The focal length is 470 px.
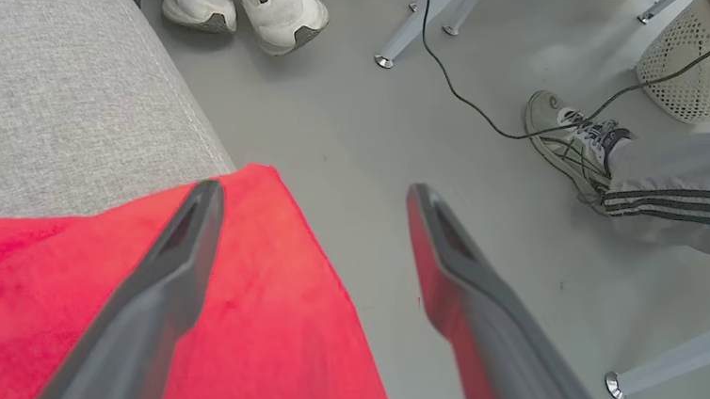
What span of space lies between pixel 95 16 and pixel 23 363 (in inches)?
7.62

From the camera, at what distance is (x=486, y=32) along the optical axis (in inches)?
43.29

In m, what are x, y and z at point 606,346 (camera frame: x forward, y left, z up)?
(0.803, -0.395, -0.231)

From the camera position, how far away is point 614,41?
1332mm

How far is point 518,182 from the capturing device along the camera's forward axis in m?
0.896

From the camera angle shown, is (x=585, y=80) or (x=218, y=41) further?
(x=585, y=80)

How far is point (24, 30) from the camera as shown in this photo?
203 millimetres

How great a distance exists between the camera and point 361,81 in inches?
33.44

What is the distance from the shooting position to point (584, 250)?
88.0 cm

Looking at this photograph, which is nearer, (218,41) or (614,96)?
(218,41)

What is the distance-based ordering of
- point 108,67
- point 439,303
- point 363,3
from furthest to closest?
point 363,3 → point 108,67 → point 439,303

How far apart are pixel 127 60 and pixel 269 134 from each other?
47.9 cm

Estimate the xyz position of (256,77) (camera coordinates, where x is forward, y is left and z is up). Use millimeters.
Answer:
(750, 165, 204)

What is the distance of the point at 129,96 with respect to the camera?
22.0 cm

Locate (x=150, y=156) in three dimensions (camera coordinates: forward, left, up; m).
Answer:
(0.208, 0.097, 0.020)

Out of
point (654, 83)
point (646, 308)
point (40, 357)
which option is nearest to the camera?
point (40, 357)

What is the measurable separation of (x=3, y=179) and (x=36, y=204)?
0.055 ft

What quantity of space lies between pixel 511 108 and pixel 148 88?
0.894m

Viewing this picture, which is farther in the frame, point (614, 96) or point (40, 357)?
point (614, 96)

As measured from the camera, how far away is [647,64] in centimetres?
128.7

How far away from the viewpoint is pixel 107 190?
18.8 centimetres

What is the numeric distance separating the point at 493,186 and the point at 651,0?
3.939 feet

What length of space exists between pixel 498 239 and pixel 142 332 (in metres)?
0.788
